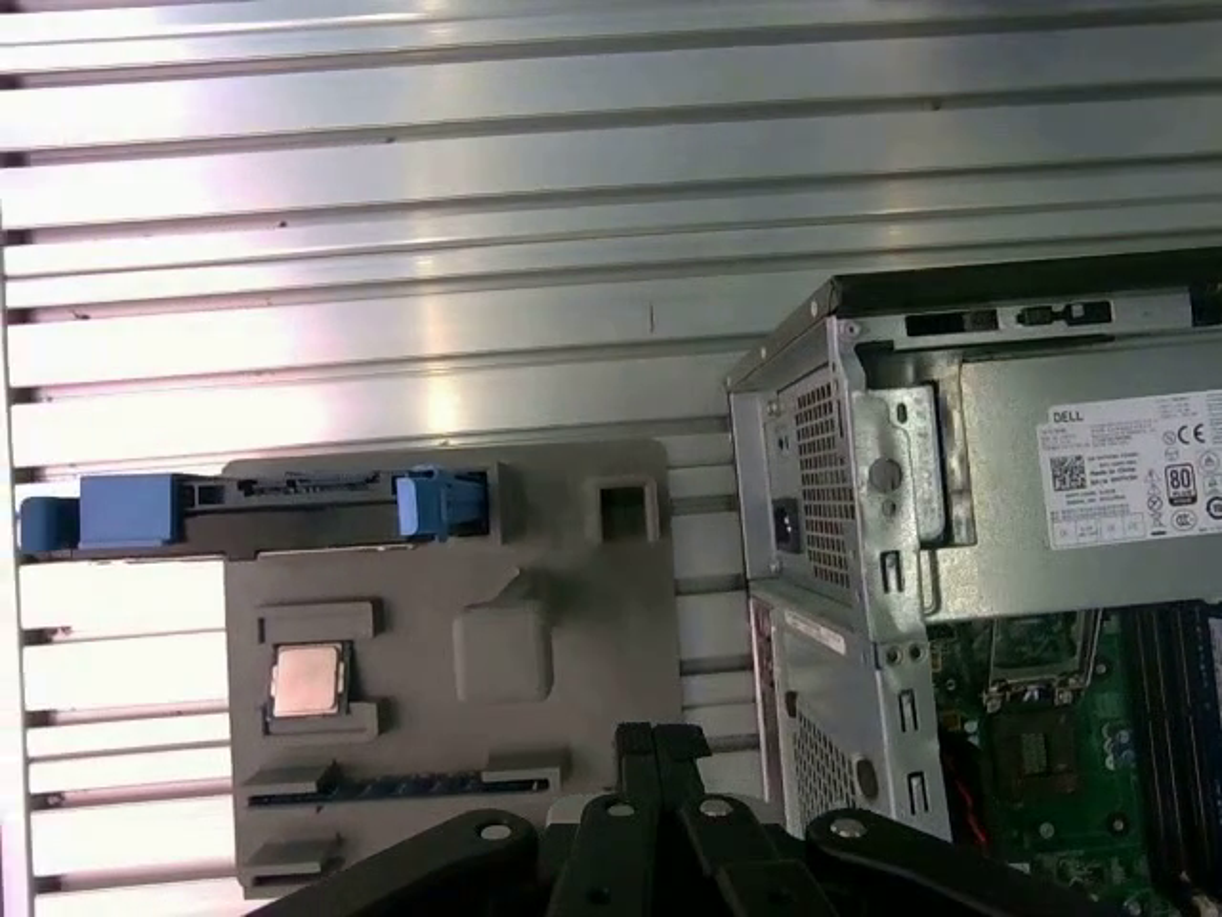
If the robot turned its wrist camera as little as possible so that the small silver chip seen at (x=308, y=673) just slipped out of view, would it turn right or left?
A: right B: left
A: right
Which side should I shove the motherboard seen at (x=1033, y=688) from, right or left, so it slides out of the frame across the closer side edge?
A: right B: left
B: left
